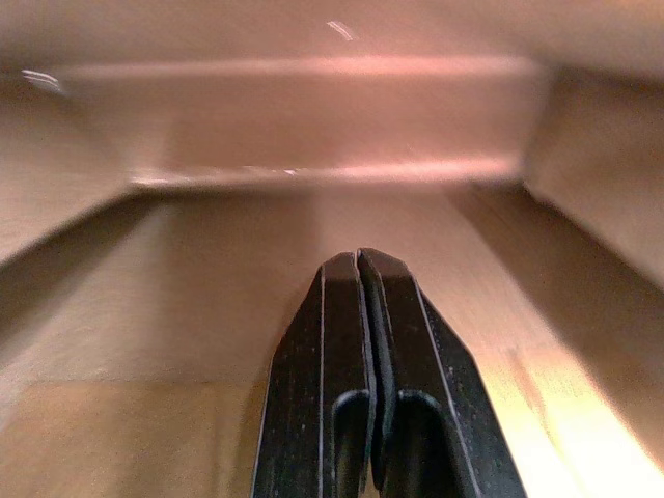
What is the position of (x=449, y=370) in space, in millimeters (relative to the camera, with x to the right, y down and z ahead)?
(18, 18, 61)

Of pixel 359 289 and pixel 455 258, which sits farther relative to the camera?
pixel 455 258

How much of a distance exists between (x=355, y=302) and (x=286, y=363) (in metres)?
0.017

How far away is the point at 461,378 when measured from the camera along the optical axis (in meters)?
0.061

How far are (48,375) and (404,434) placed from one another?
84 mm

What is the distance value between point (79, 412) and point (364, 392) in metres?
0.067

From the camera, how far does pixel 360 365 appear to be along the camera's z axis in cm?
6.2

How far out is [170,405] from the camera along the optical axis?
8.7 centimetres

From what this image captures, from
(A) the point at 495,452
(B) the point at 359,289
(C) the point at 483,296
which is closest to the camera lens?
(A) the point at 495,452

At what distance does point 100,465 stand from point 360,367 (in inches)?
2.24

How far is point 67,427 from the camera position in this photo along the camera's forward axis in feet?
0.277

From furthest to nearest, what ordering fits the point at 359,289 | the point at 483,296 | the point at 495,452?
the point at 483,296
the point at 359,289
the point at 495,452

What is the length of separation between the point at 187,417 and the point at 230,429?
1.0 centimetres

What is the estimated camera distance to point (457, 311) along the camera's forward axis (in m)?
0.106

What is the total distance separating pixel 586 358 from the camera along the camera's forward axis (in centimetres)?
9.6

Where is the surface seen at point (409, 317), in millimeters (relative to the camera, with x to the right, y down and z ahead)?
(14, 12, 68)

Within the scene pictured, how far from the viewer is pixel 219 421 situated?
0.083 metres

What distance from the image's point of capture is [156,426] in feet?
0.275

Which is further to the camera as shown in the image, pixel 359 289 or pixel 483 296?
pixel 483 296

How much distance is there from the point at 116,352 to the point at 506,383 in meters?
0.092

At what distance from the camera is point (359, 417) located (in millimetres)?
59

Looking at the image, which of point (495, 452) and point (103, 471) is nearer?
point (495, 452)

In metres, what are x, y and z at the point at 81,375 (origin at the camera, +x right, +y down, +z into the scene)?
(-0.057, 0.029, 0.094)
